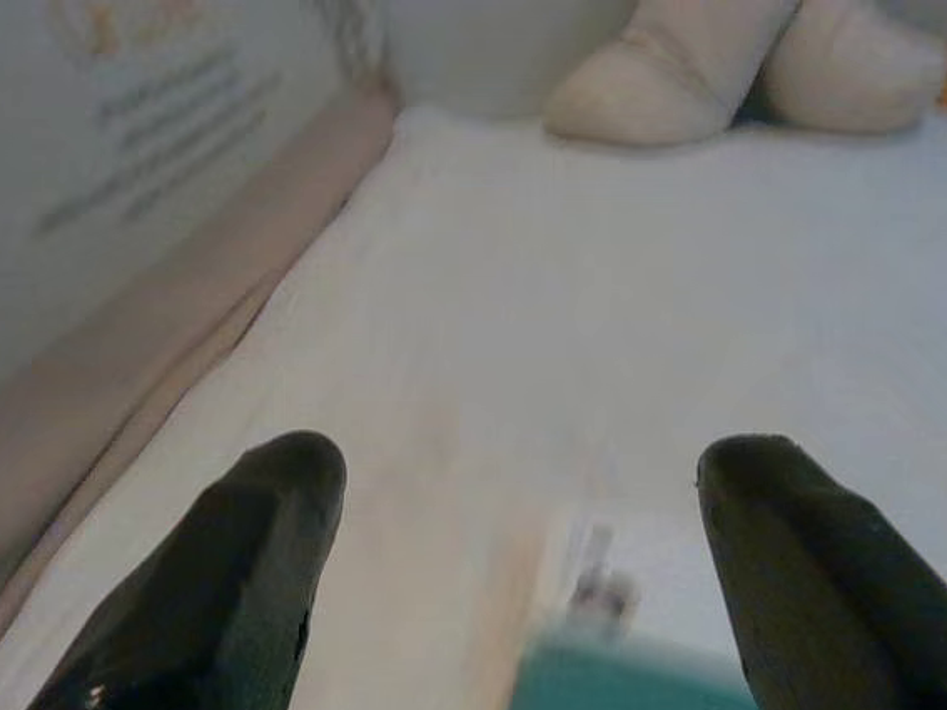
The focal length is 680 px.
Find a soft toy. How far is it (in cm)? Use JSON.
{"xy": [847, 71], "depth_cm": 85.8}
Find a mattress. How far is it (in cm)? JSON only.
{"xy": [523, 329], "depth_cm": 51.9}
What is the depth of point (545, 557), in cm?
32.7
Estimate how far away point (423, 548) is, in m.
0.34
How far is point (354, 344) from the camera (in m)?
0.52
